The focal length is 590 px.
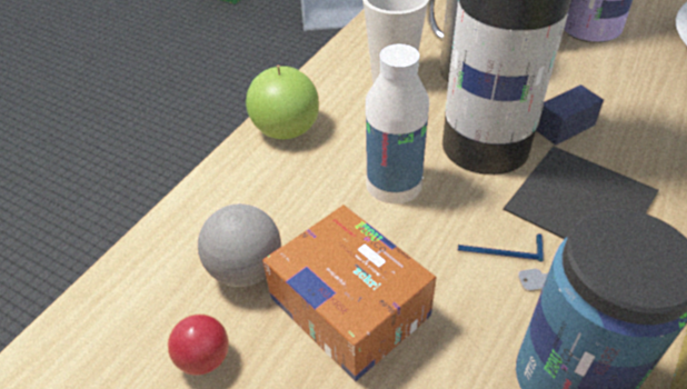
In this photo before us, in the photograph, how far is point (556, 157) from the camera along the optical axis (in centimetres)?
58.1

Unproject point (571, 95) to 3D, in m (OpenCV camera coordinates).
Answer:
(0.229, -0.100, 0.596)

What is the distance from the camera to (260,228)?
0.456 m

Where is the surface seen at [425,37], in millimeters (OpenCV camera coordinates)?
(102, -195, 743)

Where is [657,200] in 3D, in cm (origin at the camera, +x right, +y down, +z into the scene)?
(28.7, 0.6, 54.1)

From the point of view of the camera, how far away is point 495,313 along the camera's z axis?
464 mm

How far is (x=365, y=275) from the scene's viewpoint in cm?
42.9

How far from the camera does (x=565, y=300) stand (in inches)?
12.82

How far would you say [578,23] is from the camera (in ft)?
2.335

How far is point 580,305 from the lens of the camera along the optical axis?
318 millimetres

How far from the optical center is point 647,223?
13.14 inches

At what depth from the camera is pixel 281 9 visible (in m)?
2.351
